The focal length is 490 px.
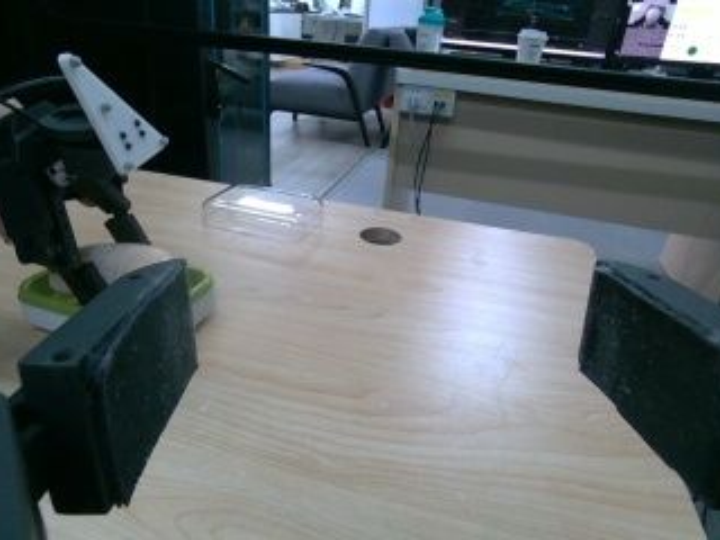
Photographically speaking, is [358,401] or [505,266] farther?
[505,266]

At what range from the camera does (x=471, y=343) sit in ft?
1.307

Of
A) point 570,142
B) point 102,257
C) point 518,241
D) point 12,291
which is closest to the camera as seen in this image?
point 102,257

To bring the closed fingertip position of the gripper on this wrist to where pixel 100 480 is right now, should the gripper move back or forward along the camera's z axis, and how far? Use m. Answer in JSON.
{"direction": "back", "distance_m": 0.045}

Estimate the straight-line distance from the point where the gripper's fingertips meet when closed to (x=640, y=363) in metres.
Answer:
0.049

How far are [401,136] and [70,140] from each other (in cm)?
127.4

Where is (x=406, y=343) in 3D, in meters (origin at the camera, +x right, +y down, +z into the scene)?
(0.037, 0.059, 0.396)

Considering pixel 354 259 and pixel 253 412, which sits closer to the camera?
pixel 253 412

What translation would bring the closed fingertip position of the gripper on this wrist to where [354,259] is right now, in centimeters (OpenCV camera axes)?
(-1.5, -1.7, 40.4)

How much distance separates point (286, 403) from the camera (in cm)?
32.9

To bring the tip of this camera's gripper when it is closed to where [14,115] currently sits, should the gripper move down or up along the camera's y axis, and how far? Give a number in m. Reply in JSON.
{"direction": "up", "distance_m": 0.102}

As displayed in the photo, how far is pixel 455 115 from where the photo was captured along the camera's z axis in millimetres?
1420

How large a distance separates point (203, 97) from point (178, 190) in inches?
33.94

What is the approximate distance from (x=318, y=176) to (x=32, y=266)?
2347 mm

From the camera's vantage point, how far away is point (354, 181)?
2711mm

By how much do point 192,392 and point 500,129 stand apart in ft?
4.238

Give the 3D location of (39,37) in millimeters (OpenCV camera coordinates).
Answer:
(-808, -587, 1224)

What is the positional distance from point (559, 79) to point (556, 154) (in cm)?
35.0

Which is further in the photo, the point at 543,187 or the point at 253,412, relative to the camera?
the point at 543,187

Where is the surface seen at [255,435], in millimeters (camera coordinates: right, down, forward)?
(-65, 103, 303)

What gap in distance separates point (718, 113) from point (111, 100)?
149.9 centimetres

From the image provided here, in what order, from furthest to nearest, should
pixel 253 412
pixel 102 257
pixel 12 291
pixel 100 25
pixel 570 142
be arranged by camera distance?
pixel 570 142 > pixel 100 25 > pixel 12 291 > pixel 102 257 > pixel 253 412

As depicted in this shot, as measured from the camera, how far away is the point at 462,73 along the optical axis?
1.130 meters

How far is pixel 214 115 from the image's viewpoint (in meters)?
1.503

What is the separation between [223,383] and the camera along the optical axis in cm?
34.3

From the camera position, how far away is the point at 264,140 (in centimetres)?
196.8

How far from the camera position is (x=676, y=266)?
1.805 meters
